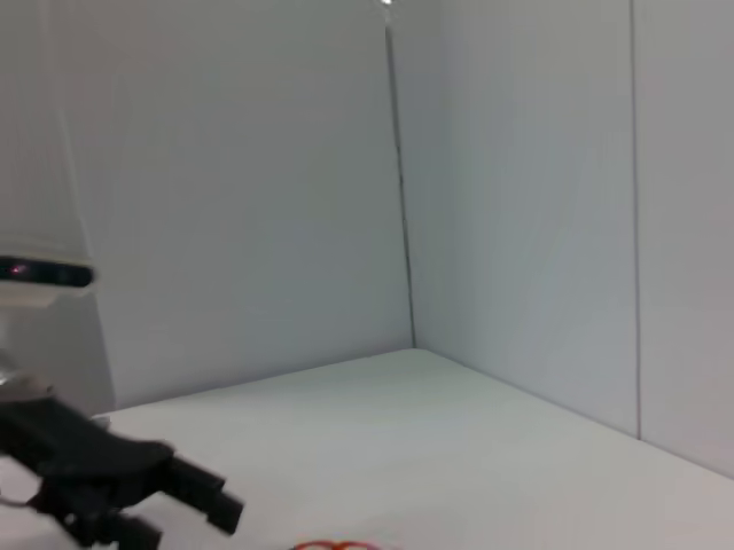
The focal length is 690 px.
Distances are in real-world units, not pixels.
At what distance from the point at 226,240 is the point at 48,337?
1.176 ft

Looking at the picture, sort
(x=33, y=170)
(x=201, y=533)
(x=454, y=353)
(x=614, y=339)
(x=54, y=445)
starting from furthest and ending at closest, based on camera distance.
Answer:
(x=454, y=353) → (x=33, y=170) → (x=614, y=339) → (x=201, y=533) → (x=54, y=445)

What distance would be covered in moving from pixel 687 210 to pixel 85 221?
61.2cm

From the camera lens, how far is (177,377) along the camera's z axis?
844 millimetres

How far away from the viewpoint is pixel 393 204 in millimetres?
928

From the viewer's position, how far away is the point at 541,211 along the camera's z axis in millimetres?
692

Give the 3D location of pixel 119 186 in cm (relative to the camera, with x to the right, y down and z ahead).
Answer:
(-28.7, -10.2, 78.7)

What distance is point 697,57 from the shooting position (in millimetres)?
502

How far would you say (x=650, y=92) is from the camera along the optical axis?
0.544 meters

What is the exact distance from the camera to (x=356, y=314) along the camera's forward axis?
92.8 cm

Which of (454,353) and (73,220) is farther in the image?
(454,353)

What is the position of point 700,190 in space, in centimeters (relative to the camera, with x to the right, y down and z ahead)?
(24.2, -6.4, 52.1)

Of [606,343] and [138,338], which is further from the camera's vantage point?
[138,338]

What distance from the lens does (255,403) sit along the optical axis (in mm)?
787

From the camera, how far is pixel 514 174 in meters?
0.723

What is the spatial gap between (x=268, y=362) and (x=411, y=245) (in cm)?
24.8

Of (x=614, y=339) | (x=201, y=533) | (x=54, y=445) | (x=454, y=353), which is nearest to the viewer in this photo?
(x=54, y=445)

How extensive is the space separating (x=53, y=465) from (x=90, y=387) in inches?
28.38

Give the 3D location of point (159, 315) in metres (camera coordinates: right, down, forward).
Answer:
(-0.254, 0.046, 0.824)

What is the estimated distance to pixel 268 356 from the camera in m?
0.887

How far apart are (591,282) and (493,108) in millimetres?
217

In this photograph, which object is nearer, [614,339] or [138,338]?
[614,339]

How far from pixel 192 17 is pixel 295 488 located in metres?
0.535
